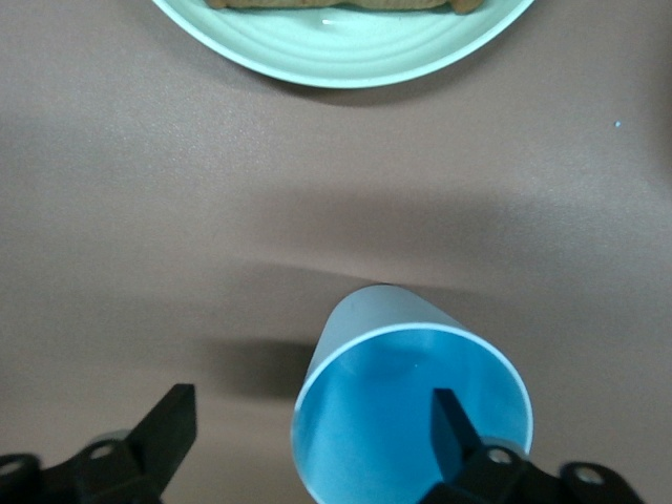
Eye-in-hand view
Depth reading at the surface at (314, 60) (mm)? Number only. 172
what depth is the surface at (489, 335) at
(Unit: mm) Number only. 212
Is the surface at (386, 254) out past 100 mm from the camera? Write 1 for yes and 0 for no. 1
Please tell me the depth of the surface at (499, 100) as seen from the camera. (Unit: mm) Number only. 189
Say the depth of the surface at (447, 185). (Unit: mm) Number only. 196
